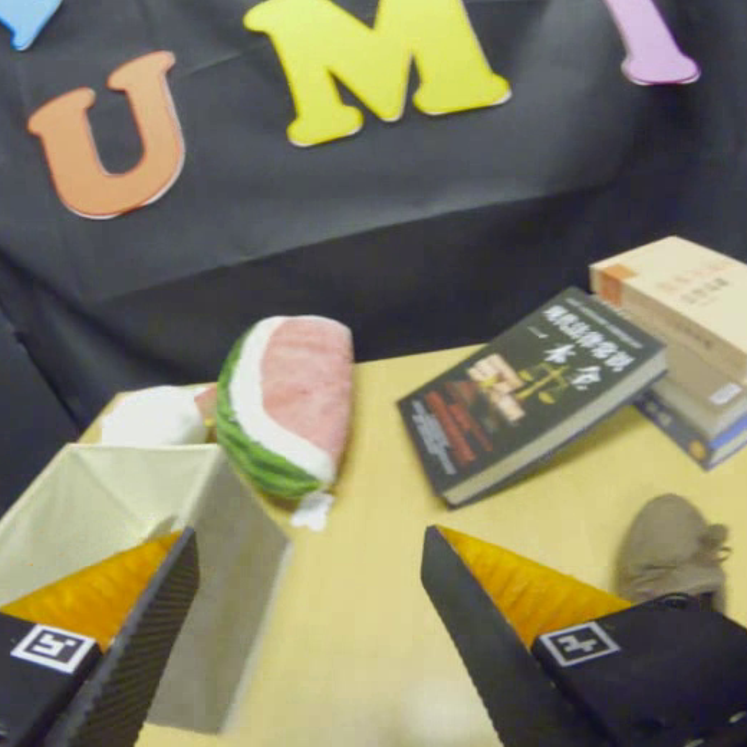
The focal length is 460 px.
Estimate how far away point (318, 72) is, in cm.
60.3
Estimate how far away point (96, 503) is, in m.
0.40
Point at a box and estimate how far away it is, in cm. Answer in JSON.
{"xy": [114, 494], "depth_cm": 41.3}
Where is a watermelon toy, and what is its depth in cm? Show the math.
Position in the image: (286, 377)
Endpoints: (217, 403), (349, 413)
Size in the image = √((349 - 217)² + (413 - 403)²) = 132 px
True size ≈ 14.3 cm
Depth = focal length × true size / size in the image = 460 × 14.3 / 132 = 49.8 cm
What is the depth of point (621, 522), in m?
0.32
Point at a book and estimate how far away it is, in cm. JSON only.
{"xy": [573, 362], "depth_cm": 41.2}
